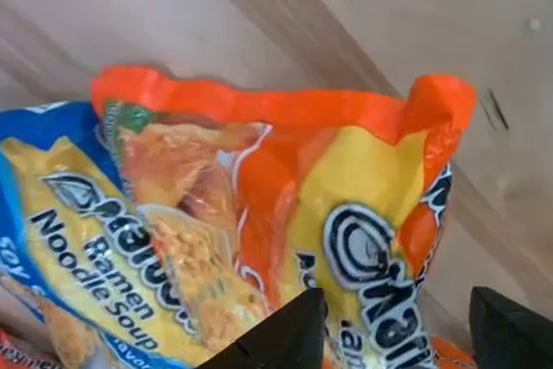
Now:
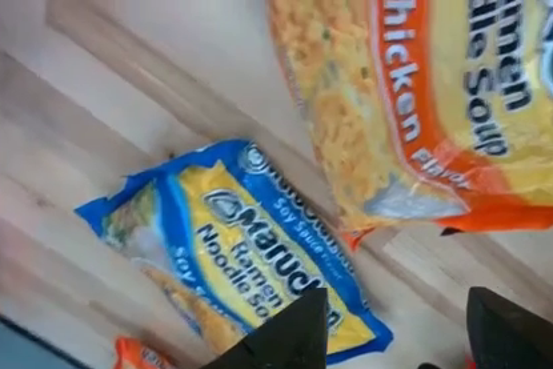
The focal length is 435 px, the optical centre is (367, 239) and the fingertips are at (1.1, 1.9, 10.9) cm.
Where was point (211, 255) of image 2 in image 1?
[52, 251]
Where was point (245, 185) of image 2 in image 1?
[106, 170]
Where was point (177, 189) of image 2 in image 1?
out of view
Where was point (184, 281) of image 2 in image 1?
[14, 276]
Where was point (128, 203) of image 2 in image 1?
out of view
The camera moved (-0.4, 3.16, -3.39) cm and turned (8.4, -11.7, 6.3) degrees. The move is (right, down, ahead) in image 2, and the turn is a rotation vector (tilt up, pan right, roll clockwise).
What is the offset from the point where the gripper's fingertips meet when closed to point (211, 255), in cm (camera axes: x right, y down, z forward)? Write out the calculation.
Match in image 1: (52, 251)
Lens distortion: small
Without the rotation = (52, 251) rotated by (-8.4, 11.7, -6.3) degrees = (173, 338)
Parallax in y = 338 - 255 = 83 px
Pixels from centre = 338 - 239 = 99 px
Depth = (focal length · move down - pixels from centre · move ahead) / parallax = (435 · 3.16 - 99 · (-3.39)) / 83 = (1374.6 - (-335.61)) / 83 = 1710.21 / 83 = 20.6 cm
Right of the camera = (x - centre x) · depth / focal length = (211 - 367) · 20.6 / 435 = -7.4 cm
Down from the camera = (y - centre y) · depth / focal length = (255 - 239) · 20.6 / 435 = 0.8 cm
From the fingertips = (right, down, depth) - fingertips = (-7.4, 0.8, 20.6) - (1.1, 1.9, 10.9) = (-8.5, -1.1, 9.7) cm
Would closing now pinch that exact spot? no
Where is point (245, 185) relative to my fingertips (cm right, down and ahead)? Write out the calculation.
Match in image 1: (106, 170)
Lens distortion: small
Without the rotation = (106, 170) rotated by (-8.4, 11.7, -6.3) degrees = (214, 259)
Parallax in y = 259 - 185 = 74 px
Pixels from centre = 259 - 239 = 20 px
Depth = (focal length · move down - pixels from centre · move ahead) / parallax = (435 · 3.16 - 20 · (-3.39)) / 74 = (1374.6 - (-67.8)) / 74 = 1442.4 / 74 = 19.5 cm
Right of the camera = (x - centre x) · depth / focal length = (245 - 367) · 19.5 / 435 = -5.5 cm
Down from the camera = (y - centre y) · depth / focal length = (185 - 239) · 19.5 / 435 = -2.4 cm
From the fingertips = (right, down, depth) - fingertips = (-5.5, -2.4, 19.5) - (1.1, 1.9, 10.9) = (-6.6, -4.3, 8.6) cm
Would closing now pinch that exact spot? no
